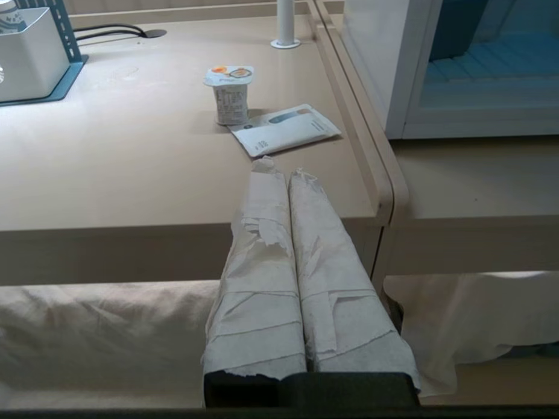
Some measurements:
Is the spot at (x=21, y=384) or is the spot at (x=469, y=85) the farther one from the camera?
Answer: the spot at (x=21, y=384)
what depth is the spot at (x=430, y=234) at
[inches]
Answer: about 16.5 inches
closest to cam between the spot at (x=416, y=175) and the spot at (x=347, y=25)?
Answer: the spot at (x=416, y=175)
The spot at (x=516, y=184) is how far from the camera in inches?
Answer: about 17.0 inches
Tell me how far it is between the spot at (x=347, y=25) and the spot at (x=469, y=85). [inches]
Answer: about 10.5 inches
How far from the camera would you say the spot at (x=470, y=219) is in inches?
Answer: about 15.8 inches
Please determine how far apart the spot at (x=21, y=384) and the spot at (x=430, y=234) are. [inches]
Answer: about 31.7 inches
